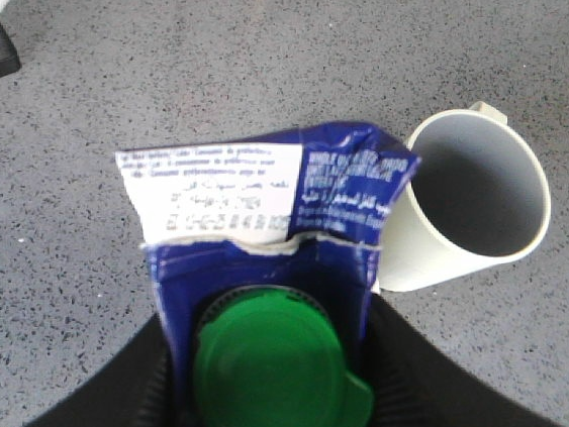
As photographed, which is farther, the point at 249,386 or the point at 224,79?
the point at 224,79

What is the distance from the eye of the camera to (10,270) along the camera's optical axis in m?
0.277

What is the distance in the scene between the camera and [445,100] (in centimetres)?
39.9

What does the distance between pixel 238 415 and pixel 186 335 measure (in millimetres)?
17

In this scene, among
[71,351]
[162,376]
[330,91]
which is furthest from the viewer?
[330,91]

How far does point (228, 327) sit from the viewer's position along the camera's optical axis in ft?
0.286

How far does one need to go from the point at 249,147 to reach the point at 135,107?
0.858 ft

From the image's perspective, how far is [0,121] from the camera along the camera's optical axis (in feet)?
0.988

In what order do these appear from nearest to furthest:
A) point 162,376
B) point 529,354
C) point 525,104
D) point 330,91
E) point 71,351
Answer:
point 162,376 < point 71,351 < point 529,354 < point 330,91 < point 525,104

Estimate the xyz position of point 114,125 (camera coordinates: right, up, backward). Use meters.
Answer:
(-0.109, 0.057, -0.319)

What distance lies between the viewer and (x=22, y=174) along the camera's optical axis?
0.295 m

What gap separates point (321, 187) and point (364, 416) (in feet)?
0.140

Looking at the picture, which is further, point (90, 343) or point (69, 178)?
point (69, 178)

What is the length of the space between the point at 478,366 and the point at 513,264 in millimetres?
80

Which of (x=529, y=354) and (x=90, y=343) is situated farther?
(x=529, y=354)

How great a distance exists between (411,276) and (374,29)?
22.2cm

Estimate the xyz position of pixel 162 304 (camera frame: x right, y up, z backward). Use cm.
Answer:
(-2.3, -1.7, -9.2)

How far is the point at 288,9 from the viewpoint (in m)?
0.392

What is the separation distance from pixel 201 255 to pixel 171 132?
0.818 feet

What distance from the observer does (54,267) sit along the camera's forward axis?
283mm

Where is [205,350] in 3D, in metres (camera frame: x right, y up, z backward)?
(-0.014, -0.024, -0.087)

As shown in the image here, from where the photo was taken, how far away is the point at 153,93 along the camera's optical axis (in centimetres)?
33.3

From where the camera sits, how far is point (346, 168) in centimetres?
9.3
